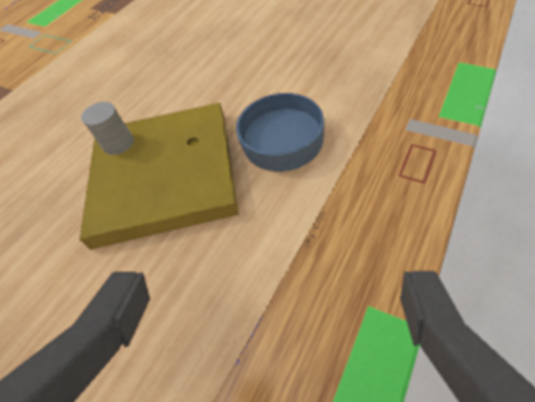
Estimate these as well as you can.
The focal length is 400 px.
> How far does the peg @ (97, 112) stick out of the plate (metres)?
approx. 0.026 m
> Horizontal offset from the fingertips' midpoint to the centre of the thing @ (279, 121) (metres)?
approx. 0.129 m
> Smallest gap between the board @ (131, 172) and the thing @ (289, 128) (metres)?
approx. 0.008 m
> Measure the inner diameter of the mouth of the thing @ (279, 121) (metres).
approx. 0.051 m
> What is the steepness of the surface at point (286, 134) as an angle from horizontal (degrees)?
approx. 0°
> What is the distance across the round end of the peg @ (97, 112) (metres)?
approx. 0.020 m
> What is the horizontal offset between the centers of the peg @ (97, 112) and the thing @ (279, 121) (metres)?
approx. 0.105 m
